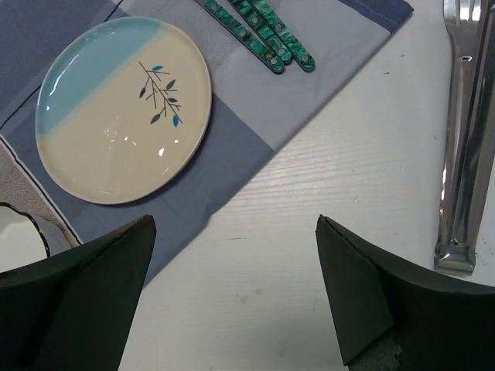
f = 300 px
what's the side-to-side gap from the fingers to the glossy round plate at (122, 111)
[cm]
13.0 left
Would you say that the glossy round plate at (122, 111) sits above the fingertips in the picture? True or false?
true
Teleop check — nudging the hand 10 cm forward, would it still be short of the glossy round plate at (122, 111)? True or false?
true
